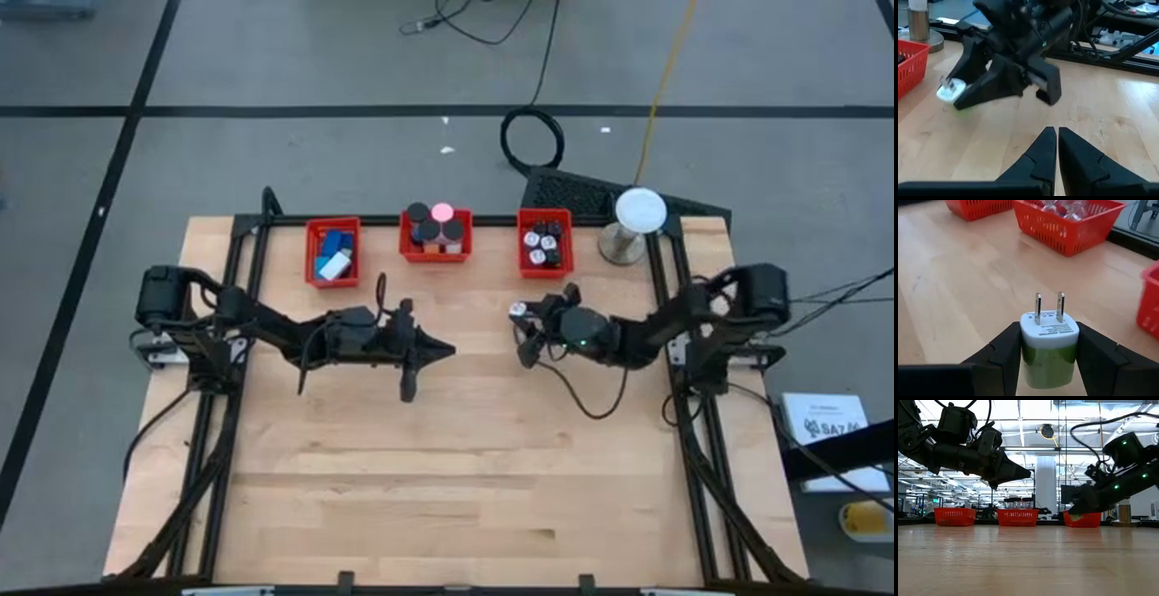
what is distance of the adapter at (950, 92) to the camera
A. 122 mm
B. 248 mm
C. 1037 mm
D. 507 mm
B.
What's nearer the camera in this picture, pixel (1086, 34) or pixel (928, 22)?
A. pixel (1086, 34)
B. pixel (928, 22)
B.
Can you tell if pixel (996, 119) is more than 700 mm away from the camera?
A. No
B. Yes
A.
Guess how far pixel (1038, 80) is from the lens.
A. 447 mm
B. 230 mm
B.
Along the viewing direction, how far away is pixel (981, 149)?
A. 618 mm
B. 401 mm
C. 261 mm
D. 169 mm
C.
Please report the distance between the lens and pixel (1085, 112).
A. 186 mm
B. 354 mm
B.
What's the camera's distance to pixel (913, 39)?
A. 961 mm
B. 458 mm
C. 218 mm
D. 2016 mm
B.
